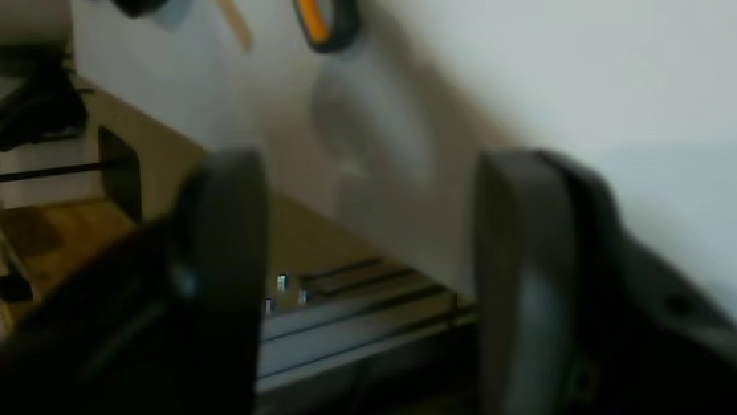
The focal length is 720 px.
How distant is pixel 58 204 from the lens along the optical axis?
8.516 ft

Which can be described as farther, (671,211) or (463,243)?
(463,243)

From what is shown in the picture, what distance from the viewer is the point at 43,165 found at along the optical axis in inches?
105.08

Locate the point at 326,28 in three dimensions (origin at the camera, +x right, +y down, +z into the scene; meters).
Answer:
(-0.018, -0.077, 0.316)

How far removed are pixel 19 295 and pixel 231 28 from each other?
7.276ft

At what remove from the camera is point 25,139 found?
2.67m

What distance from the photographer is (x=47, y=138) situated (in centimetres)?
271.2

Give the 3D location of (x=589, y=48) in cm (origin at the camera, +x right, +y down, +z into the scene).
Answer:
(6.8, -4.9, 22.1)

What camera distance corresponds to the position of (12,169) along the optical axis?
264.5 centimetres

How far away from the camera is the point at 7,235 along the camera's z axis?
243.0 cm

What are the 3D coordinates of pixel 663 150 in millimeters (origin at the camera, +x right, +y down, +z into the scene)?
(84, -16, 203)

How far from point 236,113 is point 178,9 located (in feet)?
0.29

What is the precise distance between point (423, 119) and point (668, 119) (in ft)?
0.36

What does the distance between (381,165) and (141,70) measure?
0.911 ft

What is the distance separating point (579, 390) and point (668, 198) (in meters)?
0.13

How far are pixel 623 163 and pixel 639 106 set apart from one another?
1.8 cm

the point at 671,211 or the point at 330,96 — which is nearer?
the point at 671,211

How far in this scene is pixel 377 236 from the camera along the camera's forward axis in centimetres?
33.4

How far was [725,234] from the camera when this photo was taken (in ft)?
0.63

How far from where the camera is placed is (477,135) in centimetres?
26.7
